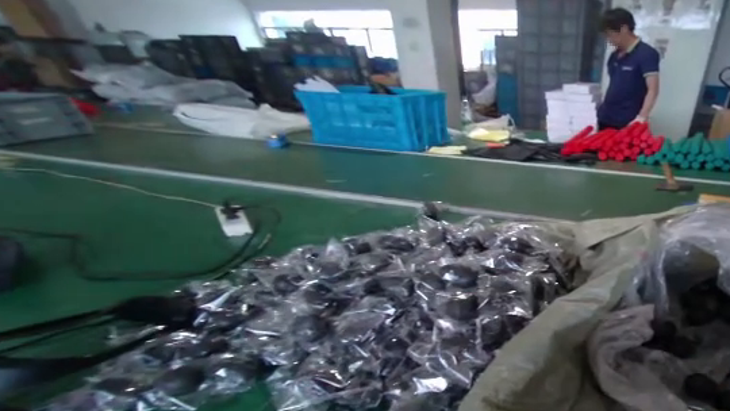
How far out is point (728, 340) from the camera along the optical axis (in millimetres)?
443

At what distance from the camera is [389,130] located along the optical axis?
208.2 cm

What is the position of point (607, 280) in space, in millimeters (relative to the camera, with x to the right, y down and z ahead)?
(259, 102, 416)

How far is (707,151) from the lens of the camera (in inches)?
58.08

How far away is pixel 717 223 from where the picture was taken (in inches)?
17.12

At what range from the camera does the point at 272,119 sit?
8.848 ft

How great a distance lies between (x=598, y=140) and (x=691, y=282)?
1.456m

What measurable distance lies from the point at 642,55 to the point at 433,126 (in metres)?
1.542

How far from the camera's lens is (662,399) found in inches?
12.92

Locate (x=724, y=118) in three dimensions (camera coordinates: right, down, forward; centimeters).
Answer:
(295.5, -111.7, 308.6)

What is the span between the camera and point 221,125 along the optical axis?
2.596 meters

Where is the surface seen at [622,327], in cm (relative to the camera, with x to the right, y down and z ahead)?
(31.5, 20.0, 45.4)

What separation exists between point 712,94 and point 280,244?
4.891 meters

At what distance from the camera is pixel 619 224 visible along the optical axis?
1.978 ft

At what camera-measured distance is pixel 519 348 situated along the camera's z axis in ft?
1.339
